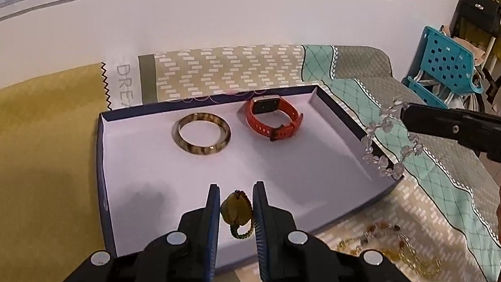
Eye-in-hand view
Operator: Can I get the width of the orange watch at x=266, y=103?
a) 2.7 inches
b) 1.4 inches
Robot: a
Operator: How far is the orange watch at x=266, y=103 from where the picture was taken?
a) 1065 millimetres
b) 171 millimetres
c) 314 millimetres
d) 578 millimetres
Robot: c
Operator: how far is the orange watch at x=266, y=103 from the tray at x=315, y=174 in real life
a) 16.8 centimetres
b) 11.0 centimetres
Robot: b
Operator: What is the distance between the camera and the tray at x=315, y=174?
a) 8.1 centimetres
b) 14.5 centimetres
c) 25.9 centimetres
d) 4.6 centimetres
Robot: c
